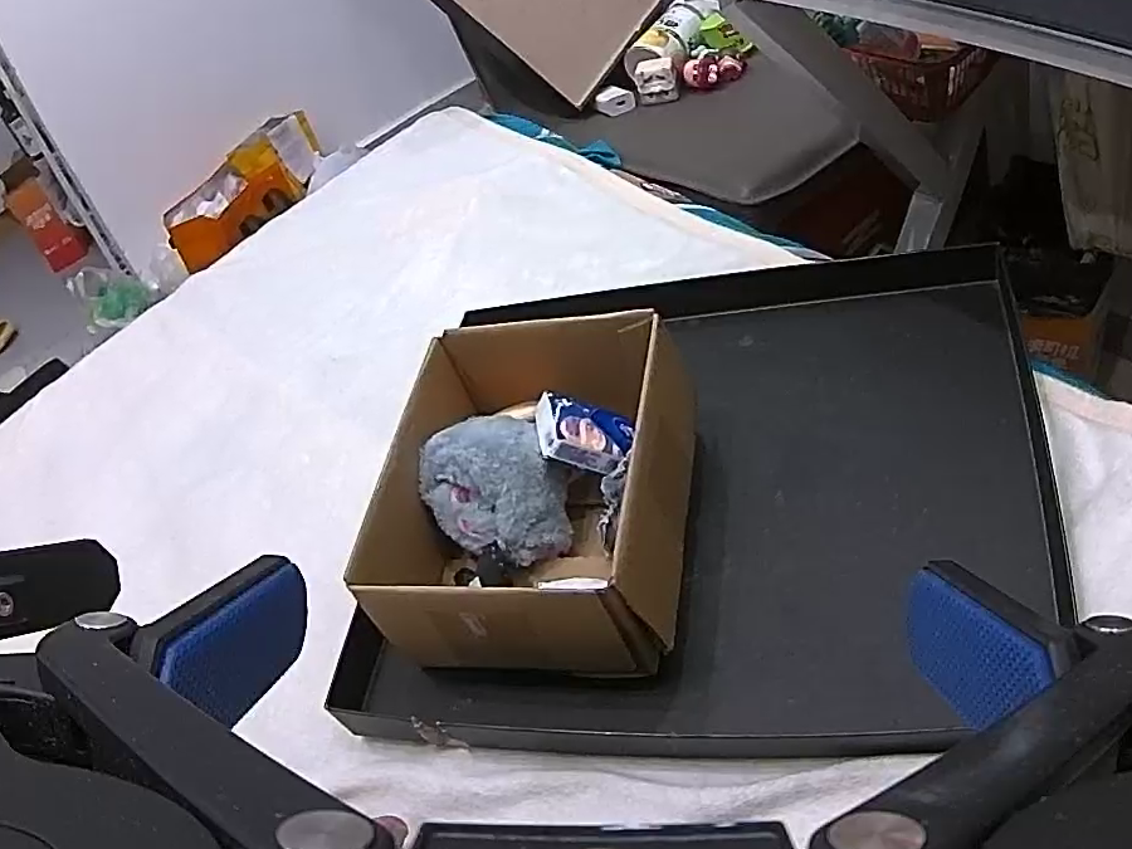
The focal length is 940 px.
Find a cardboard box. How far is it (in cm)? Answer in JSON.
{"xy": [616, 630], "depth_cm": 45.2}
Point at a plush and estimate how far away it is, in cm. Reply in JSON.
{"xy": [491, 488], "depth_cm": 53.9}
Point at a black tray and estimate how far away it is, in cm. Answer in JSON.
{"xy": [868, 409], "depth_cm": 59.2}
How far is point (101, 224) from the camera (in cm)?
176.8
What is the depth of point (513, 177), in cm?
93.7
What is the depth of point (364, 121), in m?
2.015
